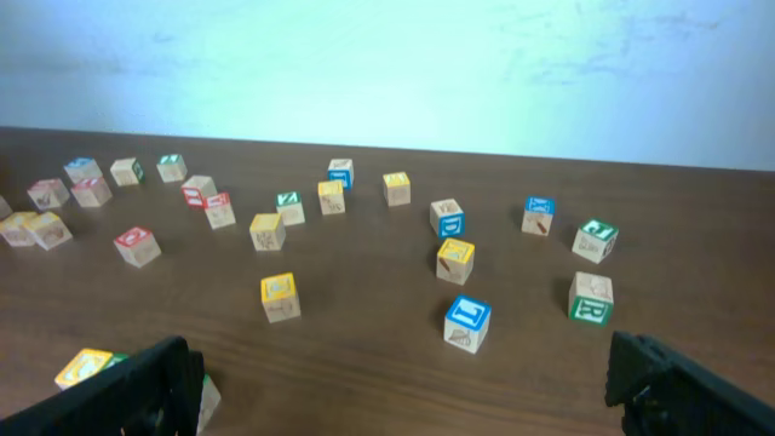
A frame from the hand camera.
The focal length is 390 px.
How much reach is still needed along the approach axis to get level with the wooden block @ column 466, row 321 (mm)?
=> 186 mm
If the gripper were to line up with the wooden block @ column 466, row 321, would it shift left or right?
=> Right
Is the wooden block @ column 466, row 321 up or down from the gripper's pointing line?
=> Down
